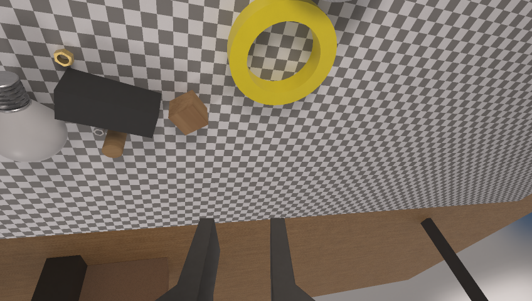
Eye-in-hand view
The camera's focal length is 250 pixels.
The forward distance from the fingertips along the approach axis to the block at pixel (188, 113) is 0.175 metres.
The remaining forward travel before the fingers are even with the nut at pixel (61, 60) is 0.169 metres.
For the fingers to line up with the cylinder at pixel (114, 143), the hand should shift 0.158 metres left.
